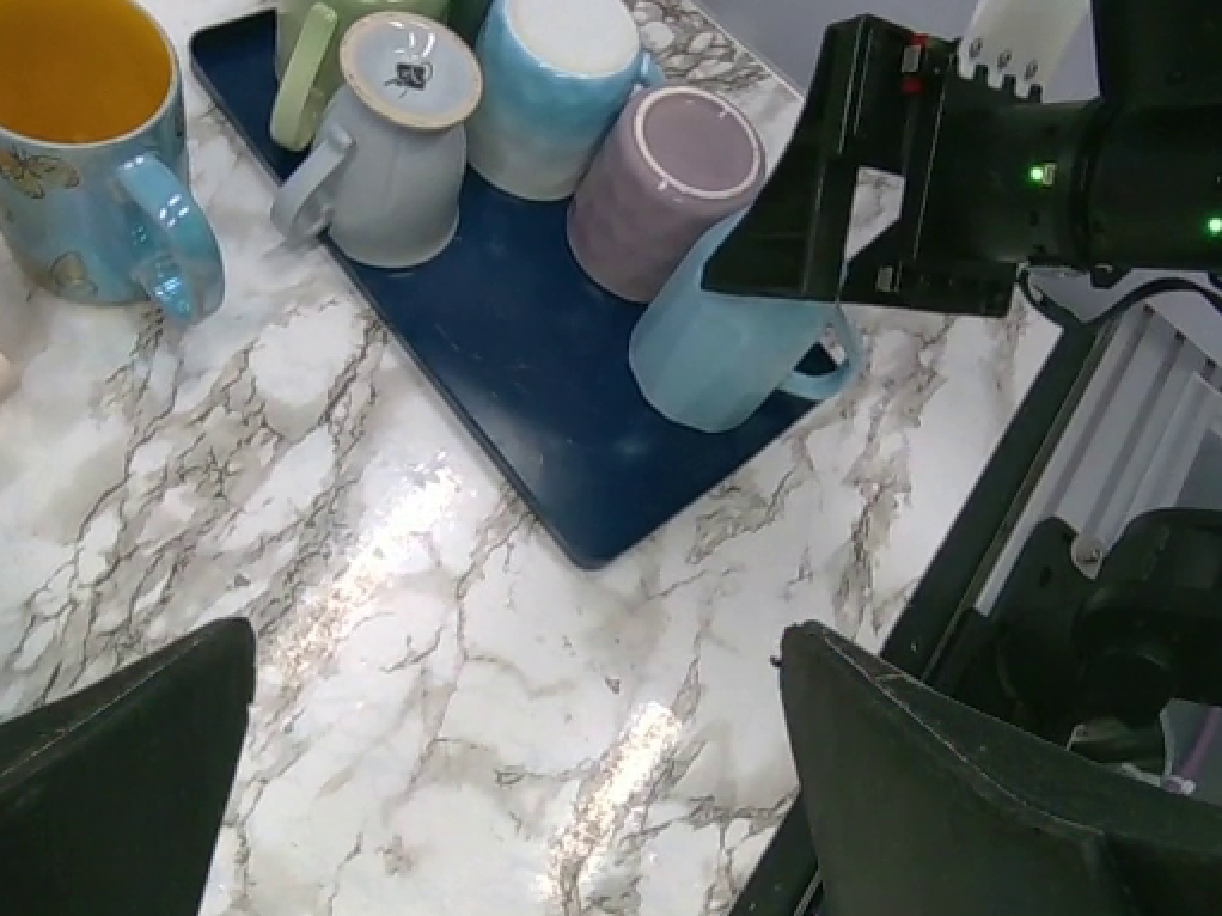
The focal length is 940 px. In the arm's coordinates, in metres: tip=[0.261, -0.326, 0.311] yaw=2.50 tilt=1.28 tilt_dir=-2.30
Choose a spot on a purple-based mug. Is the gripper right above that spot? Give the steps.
Purple-based mug: pixel (677, 166)
Spot straight below the gripper: (348, 809)
Offset right in the picture ~ 0.129 m
Offset up in the picture ~ 0.305 m
Picture right, in the arm's axes = (cos(yaw), sin(yaw)) = (cos(2.50), sin(2.50)) = (-0.801, 0.598)
Picture up, in the arm's axes = (-sin(yaw), cos(yaw)) = (-0.598, -0.801)
Move = offset right * picture right + offset up * picture up = 0.129 * (-0.801, 0.598) + 0.305 * (-0.598, -0.801) = (-0.286, -0.167) m
Goal = tip + move = (0.261, -0.326) + (-0.286, -0.167) = (-0.025, -0.493) m
Length of the move = sqrt((-0.286)**2 + (-0.167)**2) = 0.331 m
Lined up (within 0.02 m)? 0.331 >= 0.02, so no
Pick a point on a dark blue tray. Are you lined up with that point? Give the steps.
Dark blue tray: pixel (524, 343)
Spot straight below the gripper: (348, 809)
Offset right in the picture ~ 0.073 m
Offset up in the picture ~ 0.244 m
Picture right, in the arm's axes = (cos(yaw), sin(yaw)) = (cos(2.50), sin(2.50)) = (-0.801, 0.598)
Picture up, in the arm's axes = (-sin(yaw), cos(yaw)) = (-0.598, -0.801)
Move = offset right * picture right + offset up * picture up = 0.073 * (-0.801, 0.598) + 0.244 * (-0.598, -0.801) = (-0.204, -0.152) m
Goal = tip + move = (0.261, -0.326) + (-0.204, -0.152) = (0.057, -0.478) m
Length of the move = sqrt((-0.204)**2 + (-0.152)**2) = 0.254 m
Lined up (within 0.02 m)? 0.254 >= 0.02, so no
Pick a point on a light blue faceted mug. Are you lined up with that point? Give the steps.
Light blue faceted mug: pixel (565, 58)
Spot straight below the gripper: (348, 809)
Offset right in the picture ~ 0.068 m
Offset up in the picture ~ 0.353 m
Picture right, in the arm's axes = (cos(yaw), sin(yaw)) = (cos(2.50), sin(2.50)) = (-0.801, 0.598)
Picture up, in the arm's axes = (-sin(yaw), cos(yaw)) = (-0.598, -0.801)
Move = offset right * picture right + offset up * picture up = 0.068 * (-0.801, 0.598) + 0.353 * (-0.598, -0.801) = (-0.266, -0.242) m
Goal = tip + move = (0.261, -0.326) + (-0.266, -0.242) = (-0.005, -0.568) m
Length of the move = sqrt((-0.266)**2 + (-0.242)**2) = 0.360 m
Lined up (within 0.02 m)? 0.360 >= 0.02, so no
